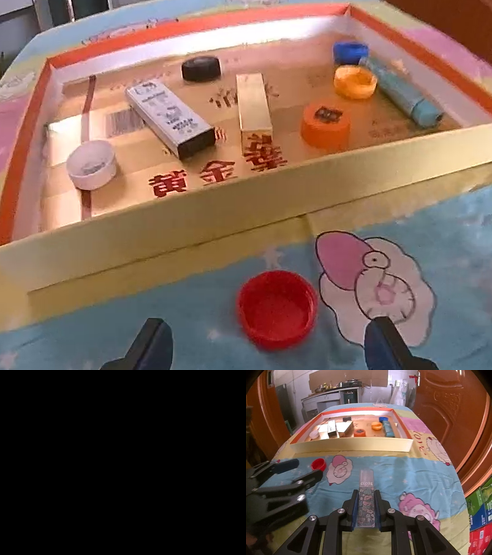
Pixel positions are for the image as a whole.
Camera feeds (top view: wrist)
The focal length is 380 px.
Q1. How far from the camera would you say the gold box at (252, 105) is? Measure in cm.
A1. 21.2 cm

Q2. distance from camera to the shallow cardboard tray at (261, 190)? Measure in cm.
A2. 15.9 cm

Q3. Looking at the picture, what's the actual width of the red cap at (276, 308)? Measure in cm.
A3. 3.1 cm

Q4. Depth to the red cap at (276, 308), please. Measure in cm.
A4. 14.4 cm

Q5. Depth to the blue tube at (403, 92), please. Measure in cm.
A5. 23.9 cm

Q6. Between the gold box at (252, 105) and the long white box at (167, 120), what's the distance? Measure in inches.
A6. 2.0 in

